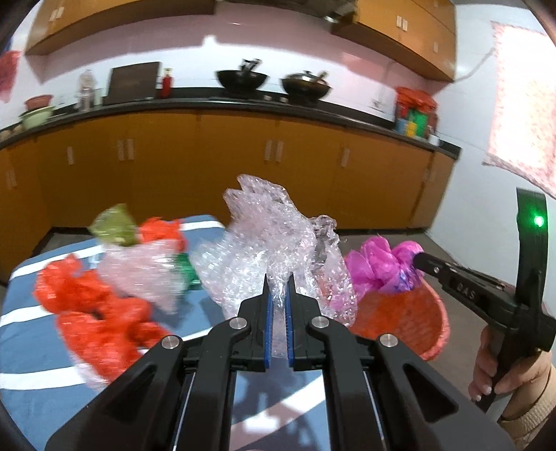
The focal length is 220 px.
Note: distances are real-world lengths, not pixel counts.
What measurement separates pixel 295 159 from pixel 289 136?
12.9 cm

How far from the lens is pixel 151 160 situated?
3.070ft

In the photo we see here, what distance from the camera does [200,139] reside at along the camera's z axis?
951mm

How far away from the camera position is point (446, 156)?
128.2cm

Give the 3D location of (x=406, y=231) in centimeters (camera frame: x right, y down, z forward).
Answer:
(111.7, 4.9, 167.9)

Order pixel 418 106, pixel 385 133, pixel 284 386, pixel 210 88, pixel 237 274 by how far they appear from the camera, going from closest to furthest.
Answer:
pixel 237 274 → pixel 284 386 → pixel 385 133 → pixel 210 88 → pixel 418 106

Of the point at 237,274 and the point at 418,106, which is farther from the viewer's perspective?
the point at 418,106

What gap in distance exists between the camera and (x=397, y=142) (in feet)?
3.82

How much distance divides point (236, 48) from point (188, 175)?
1.00 m

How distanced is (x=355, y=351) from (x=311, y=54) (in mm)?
1797

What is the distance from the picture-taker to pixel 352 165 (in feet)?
3.92

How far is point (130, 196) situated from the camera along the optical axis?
0.99m

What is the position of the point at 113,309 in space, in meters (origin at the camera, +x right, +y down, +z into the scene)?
(-0.196, 0.100, 0.195)

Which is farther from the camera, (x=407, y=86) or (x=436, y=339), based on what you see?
(x=407, y=86)

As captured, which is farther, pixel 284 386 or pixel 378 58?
pixel 378 58

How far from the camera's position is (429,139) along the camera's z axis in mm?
1415

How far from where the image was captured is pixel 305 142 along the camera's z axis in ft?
3.52

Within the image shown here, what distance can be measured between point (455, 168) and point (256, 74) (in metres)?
1.68

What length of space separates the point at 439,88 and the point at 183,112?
214.5cm

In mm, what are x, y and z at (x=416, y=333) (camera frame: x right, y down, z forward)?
(305, 240, 374)

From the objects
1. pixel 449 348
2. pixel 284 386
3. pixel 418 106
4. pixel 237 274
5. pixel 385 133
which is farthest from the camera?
pixel 418 106

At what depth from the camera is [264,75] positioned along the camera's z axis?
1004 mm
